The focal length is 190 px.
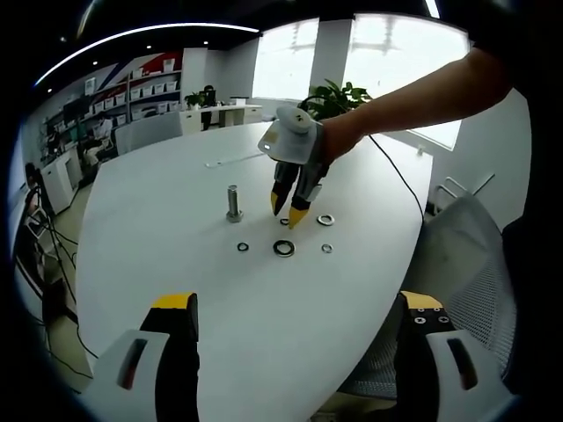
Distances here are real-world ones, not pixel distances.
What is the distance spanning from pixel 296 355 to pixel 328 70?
3.444 metres

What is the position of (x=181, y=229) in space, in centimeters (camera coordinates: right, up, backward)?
(-20.2, -2.5, -29.7)

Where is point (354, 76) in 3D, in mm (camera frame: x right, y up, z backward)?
(956, 2140, -2175)

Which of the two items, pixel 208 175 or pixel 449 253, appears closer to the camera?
pixel 449 253

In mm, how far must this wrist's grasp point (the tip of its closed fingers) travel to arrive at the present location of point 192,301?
68

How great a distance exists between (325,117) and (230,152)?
51.9cm

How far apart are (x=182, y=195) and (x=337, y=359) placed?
1.428ft

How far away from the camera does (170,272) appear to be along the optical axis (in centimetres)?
22.0

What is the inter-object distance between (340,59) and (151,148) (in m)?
3.013

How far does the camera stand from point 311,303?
0.716ft

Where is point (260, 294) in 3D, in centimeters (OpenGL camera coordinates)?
(-4.0, -10.1, -22.2)

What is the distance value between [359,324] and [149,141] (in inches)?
49.55

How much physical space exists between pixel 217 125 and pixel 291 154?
147.02 inches

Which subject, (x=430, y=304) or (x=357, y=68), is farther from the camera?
(x=357, y=68)

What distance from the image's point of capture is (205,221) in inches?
12.74

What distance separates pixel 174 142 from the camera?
2.517 feet

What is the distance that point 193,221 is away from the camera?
0.316m

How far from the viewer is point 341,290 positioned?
0.238 m

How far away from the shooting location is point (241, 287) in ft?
0.738

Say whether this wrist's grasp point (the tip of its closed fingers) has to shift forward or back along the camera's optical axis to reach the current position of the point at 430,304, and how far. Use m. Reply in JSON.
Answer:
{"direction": "back", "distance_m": 0.038}

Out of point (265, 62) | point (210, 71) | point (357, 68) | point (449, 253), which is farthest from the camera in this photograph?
point (210, 71)

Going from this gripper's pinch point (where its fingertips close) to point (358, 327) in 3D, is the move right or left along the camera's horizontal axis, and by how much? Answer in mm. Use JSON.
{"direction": "right", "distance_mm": 79}

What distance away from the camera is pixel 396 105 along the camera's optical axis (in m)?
0.211

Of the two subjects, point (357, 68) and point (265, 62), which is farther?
point (265, 62)

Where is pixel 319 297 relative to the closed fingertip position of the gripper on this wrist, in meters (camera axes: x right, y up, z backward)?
(0.033, -0.050, -0.111)

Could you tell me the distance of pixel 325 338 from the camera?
0.589ft

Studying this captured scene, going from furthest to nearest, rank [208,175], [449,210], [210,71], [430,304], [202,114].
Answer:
1. [210,71]
2. [202,114]
3. [208,175]
4. [449,210]
5. [430,304]
